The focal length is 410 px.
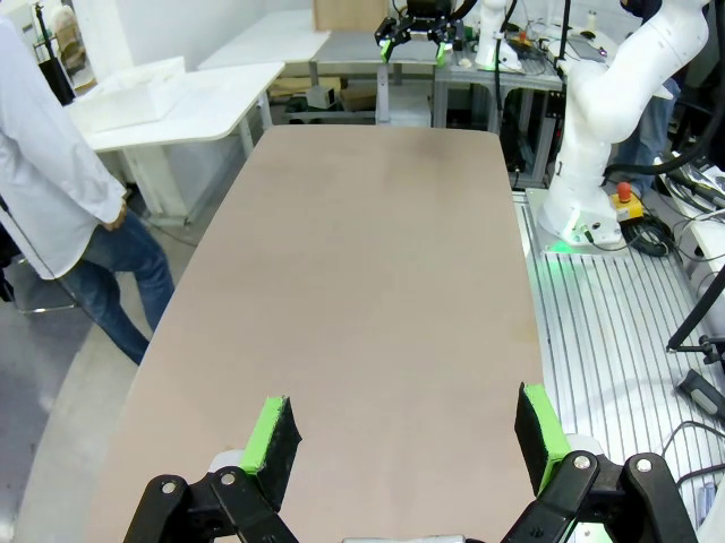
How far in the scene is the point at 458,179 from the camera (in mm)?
835

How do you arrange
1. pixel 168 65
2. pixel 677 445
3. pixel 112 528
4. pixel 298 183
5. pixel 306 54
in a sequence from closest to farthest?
pixel 112 528 → pixel 677 445 → pixel 298 183 → pixel 168 65 → pixel 306 54

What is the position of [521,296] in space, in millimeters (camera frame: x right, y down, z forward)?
(254, 28, 625)

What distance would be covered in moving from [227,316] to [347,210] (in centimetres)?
30.7

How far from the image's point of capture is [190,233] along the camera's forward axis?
7.316ft

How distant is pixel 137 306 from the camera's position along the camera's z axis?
178.2cm

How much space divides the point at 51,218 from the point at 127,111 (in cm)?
60.3

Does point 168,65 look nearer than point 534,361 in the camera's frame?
No

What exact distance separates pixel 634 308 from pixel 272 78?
1.33m

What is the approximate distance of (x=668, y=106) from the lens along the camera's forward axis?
1496mm

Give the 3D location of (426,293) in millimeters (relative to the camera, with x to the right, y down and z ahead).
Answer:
(100, 22, 640)

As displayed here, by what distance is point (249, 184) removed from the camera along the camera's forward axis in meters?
0.86

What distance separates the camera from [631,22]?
207.8 centimetres

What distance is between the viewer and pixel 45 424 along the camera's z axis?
1.39 m

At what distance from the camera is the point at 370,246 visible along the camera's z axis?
28.23 inches

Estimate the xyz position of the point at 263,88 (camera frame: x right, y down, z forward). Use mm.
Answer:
(-340, -651, 1270)

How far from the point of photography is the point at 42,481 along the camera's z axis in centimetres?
121.0

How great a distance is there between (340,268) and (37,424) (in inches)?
69.59

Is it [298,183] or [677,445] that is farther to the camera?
[298,183]

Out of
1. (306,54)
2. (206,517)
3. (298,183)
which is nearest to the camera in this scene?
(206,517)

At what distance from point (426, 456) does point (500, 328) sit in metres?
0.23

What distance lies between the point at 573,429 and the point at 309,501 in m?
0.45

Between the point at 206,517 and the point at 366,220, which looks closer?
the point at 206,517
